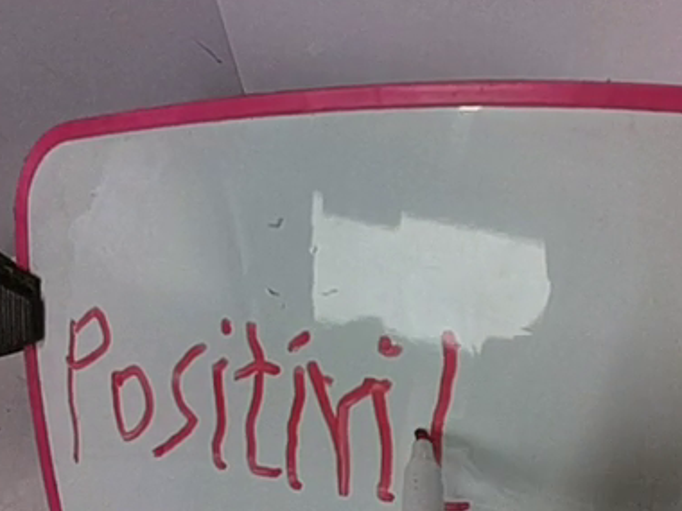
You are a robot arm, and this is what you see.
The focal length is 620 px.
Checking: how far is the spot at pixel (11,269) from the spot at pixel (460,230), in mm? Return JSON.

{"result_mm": 141}

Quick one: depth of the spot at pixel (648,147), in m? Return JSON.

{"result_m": 0.112}

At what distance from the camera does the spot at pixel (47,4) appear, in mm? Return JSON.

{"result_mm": 654}

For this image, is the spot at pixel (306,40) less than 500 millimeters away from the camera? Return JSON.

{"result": false}

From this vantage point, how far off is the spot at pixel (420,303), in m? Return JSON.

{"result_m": 0.134}

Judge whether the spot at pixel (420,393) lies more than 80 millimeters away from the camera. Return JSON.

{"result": true}

